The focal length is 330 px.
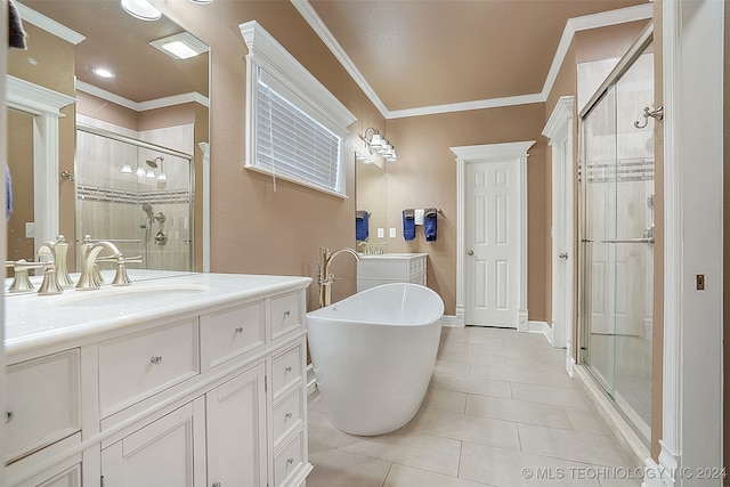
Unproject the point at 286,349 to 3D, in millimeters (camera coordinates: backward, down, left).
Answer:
(-1223, 396, 292)

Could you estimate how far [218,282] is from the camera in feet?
4.12

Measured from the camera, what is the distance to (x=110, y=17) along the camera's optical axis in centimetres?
116

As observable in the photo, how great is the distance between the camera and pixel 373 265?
11.2ft

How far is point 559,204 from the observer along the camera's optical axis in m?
3.18

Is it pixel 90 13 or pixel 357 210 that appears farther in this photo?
pixel 357 210

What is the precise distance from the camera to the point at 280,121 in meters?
2.03

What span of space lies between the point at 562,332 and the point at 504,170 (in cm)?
191

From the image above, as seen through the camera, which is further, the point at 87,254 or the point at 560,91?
the point at 560,91

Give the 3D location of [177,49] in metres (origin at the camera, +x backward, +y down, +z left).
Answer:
(-1.39, -0.83, 0.80)

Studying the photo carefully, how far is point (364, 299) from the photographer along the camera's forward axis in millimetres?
2631

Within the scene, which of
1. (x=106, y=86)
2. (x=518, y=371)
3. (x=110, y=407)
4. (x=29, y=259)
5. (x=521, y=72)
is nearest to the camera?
(x=110, y=407)

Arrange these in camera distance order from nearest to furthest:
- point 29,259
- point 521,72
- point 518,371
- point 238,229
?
1. point 29,259
2. point 238,229
3. point 518,371
4. point 521,72

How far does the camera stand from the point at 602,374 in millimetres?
2193

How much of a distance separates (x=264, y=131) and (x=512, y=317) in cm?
346

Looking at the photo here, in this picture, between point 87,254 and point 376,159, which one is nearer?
point 87,254

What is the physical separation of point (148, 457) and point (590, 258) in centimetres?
276

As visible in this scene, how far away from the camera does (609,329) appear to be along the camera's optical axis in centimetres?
221

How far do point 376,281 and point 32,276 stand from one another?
2677mm

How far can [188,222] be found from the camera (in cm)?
145

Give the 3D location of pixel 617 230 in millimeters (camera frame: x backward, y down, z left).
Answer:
(-2139, -82, -1650)

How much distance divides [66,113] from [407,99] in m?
3.44

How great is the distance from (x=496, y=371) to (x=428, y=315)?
2.42 feet
